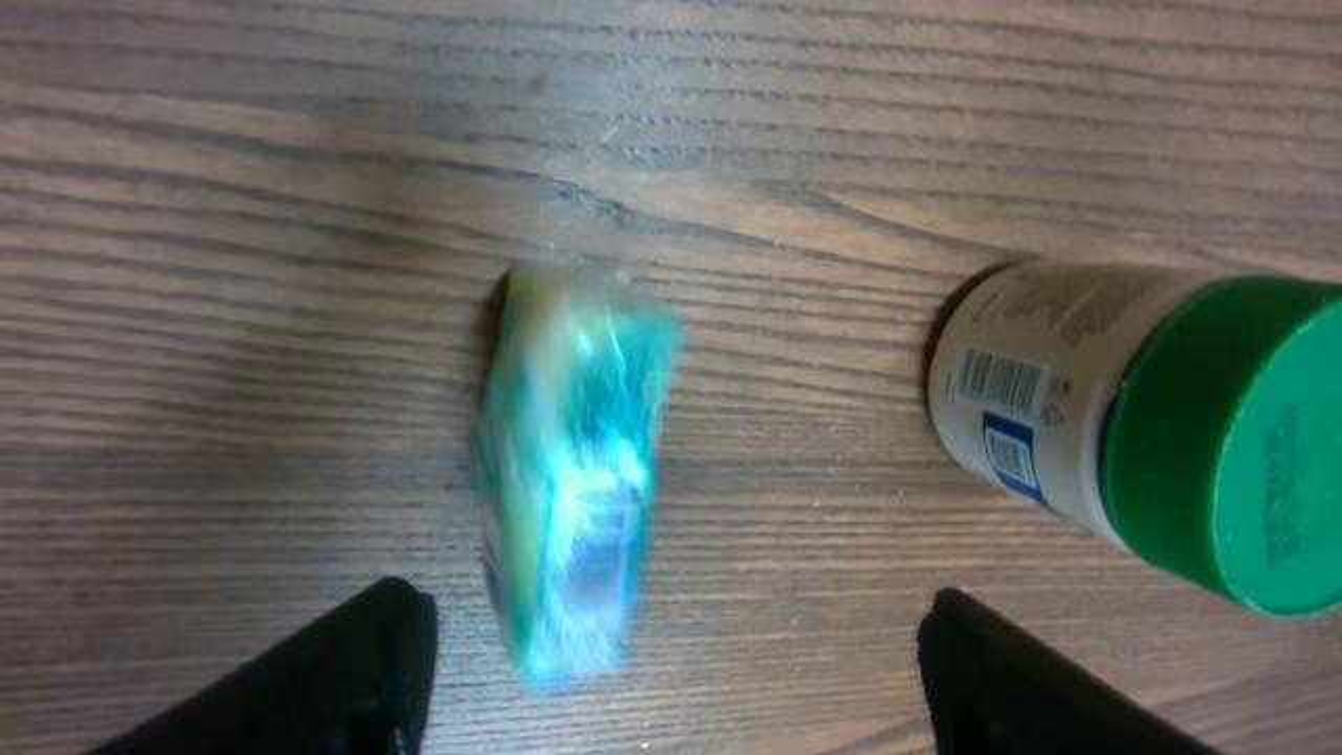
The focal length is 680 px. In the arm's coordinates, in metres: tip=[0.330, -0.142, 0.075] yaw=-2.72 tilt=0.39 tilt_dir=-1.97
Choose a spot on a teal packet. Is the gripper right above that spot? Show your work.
Teal packet: pixel (590, 338)
Going straight down, the gripper lands at: (618, 529)
Error right in the picture: about -0.003 m
Error up in the picture: about 0.034 m
Picture right, in the arm's axes = (cos(yaw), sin(yaw)) = (cos(-2.72), sin(-2.72)) = (-0.912, -0.409)
Picture up, in the arm's axes = (-sin(yaw), cos(yaw)) = (0.409, -0.912)
Move = error right * picture right + error up * picture up = -0.003 * (-0.912, -0.409) + 0.034 * (0.409, -0.912) = (0.017, -0.030) m
Target = tip + move = (0.330, -0.142) + (0.017, -0.030) = (0.347, -0.172) m
Length of the move = sqrt(0.017^2 + (-0.030)^2) = 0.034 m
Lined up (within 0.02 m)? 0.034 >= 0.02, so no
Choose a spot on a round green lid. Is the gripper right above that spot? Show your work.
Round green lid: pixel (1223, 439)
Going straight down, the gripper lands at: (618, 529)
Error right in the picture: about 0.102 m
Error up in the picture: about 0.019 m
Picture right, in the arm's axes = (cos(yaw), sin(yaw)) = (cos(-2.72), sin(-2.72)) = (-0.912, -0.409)
Picture up, in the arm's axes = (-sin(yaw), cos(yaw)) = (0.409, -0.912)
Move = error right * picture right + error up * picture up = 0.102 * (-0.912, -0.409) + 0.019 * (0.409, -0.912) = (-0.085, -0.059) m
Target = tip + move = (0.330, -0.142) + (-0.085, -0.059) = (0.245, -0.201) m
Length of the move = sqrt((-0.085)^2 + (-0.059)^2) = 0.103 m
Lined up (within 0.02 m)? 0.103 >= 0.02, so no
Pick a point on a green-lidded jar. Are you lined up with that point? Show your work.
Green-lidded jar: pixel (1135, 384)
Going straight down, the gripper lands at: (618, 529)
Error right in the picture: about 0.101 m
Error up in the picture: about 0.026 m
Picture right, in the arm's axes = (cos(yaw), sin(yaw)) = (cos(-2.72), sin(-2.72)) = (-0.912, -0.409)
Picture up, in the arm's axes = (-sin(yaw), cos(yaw)) = (0.409, -0.912)
Move = error right * picture right + error up * picture up = 0.101 * (-0.912, -0.409) + 0.026 * (0.409, -0.912) = (-0.081, -0.065) m
Target = tip + move = (0.330, -0.142) + (-0.081, -0.065) = (0.249, -0.207) m
Length of the move = sqrt((-0.081)^2 + (-0.065)^2) = 0.104 m
Lined up (within 0.02 m)? 0.104 >= 0.02, so no
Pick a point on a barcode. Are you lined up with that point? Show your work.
Barcode: pixel (1003, 380)
Going straight down, the gripper lands at: (618, 529)
Error right in the picture: about 0.101 m
Error up in the picture: about 0.019 m
Picture right, in the arm's axes = (cos(yaw), sin(yaw)) = (cos(-2.72), sin(-2.72)) = (-0.912, -0.409)
Picture up, in the arm's axes = (-sin(yaw), cos(yaw)) = (0.409, -0.912)
Move = error right * picture right + error up * picture up = 0.101 * (-0.912, -0.409) + 0.019 * (0.409, -0.912) = (-0.084, -0.059) m
Target = tip + move = (0.330, -0.142) + (-0.084, -0.059) = (0.246, -0.201) m
Length of the move = sqrt((-0.084)^2 + (-0.059)^2) = 0.103 m
Lined up (within 0.02 m)? 0.103 >= 0.02, so no
